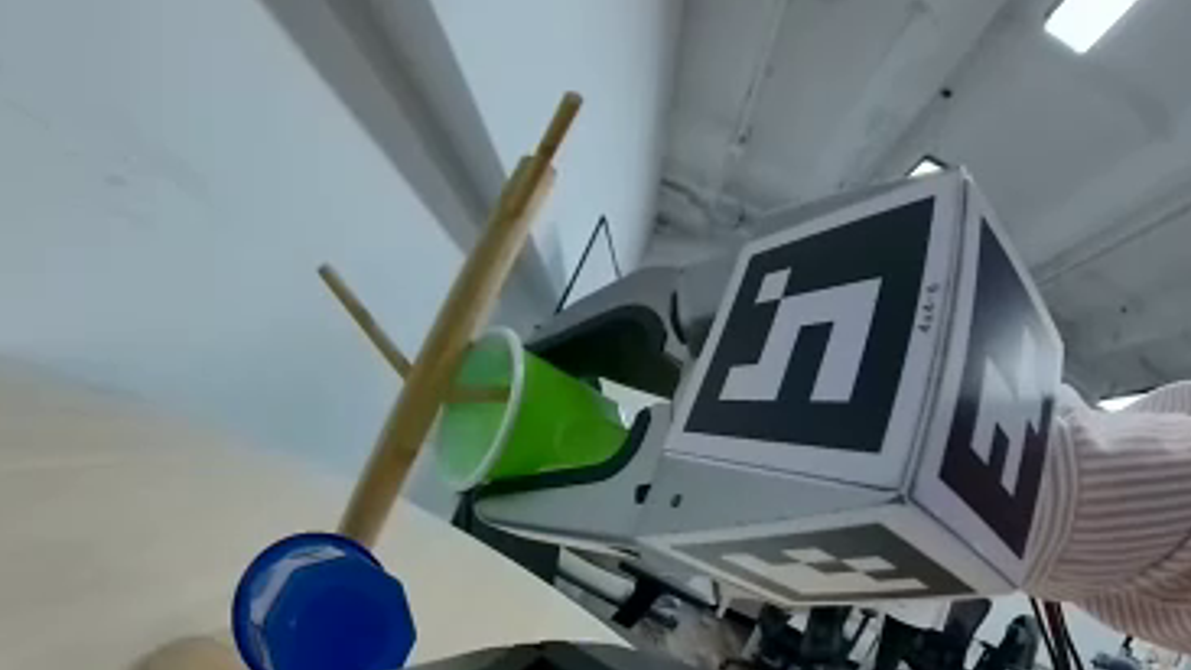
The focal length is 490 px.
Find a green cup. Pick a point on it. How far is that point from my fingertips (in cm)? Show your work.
Where the fingertips would meet: pixel (574, 617), depth ≈ 11.0 cm
Green cup: pixel (548, 424), depth ≈ 19.9 cm
Ahead = object depth − fingertip depth = 19.9 − 11.0 = 8.9 cm
Right of the fingertips ≈ -0.5 cm
Down from the fingertips ≈ -4.0 cm
Total distance = √(ahead² + right² + down²) = √(8.9² + (-0.5)² + (-4.0)²) = 9.8 cm
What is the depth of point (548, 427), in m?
0.199
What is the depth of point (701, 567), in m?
0.113
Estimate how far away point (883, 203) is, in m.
0.083
